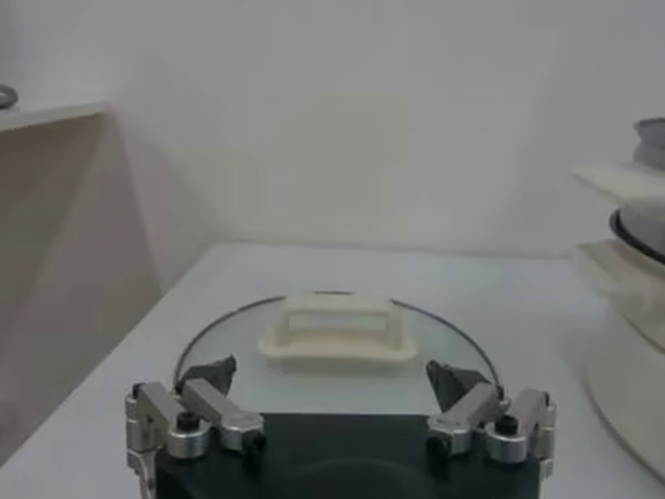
Is the spot at pixel <624, 465> nearer to the point the photo was taken from than the spot at pixel <71, 91>? Yes or no? -> yes
Give me the direct distance from the spot at pixel <27, 354> to the spot at pixel <71, 91>. Measure in cm. Use a full sentence. -> Taking depth into account, the spot at pixel <27, 354> and the spot at pixel <71, 91> are 49.9 cm apart.
Between the spot at pixel <49, 272> and the spot at pixel <363, 93>, what's closest to the camera? Use a full sentence. -> Of the spot at pixel <49, 272> and the spot at pixel <363, 93>, the shallower in depth is the spot at pixel <363, 93>.
please estimate depth for the spot at pixel <27, 354>
Measure in cm. Use a full sentence. -> The camera is separated from the spot at pixel <27, 354> by 87.3 cm.
What is the depth value of the spot at pixel <486, 251>? Measure in cm. Use a full sentence. -> The spot at pixel <486, 251> appears at a camera distance of 69.9 cm.
how far away is the spot at pixel <583, 215> from the camera in this shot
Measure in cm. Use a full sentence. -> Along the camera's viewing axis, the spot at pixel <583, 215> is 66.9 cm out.
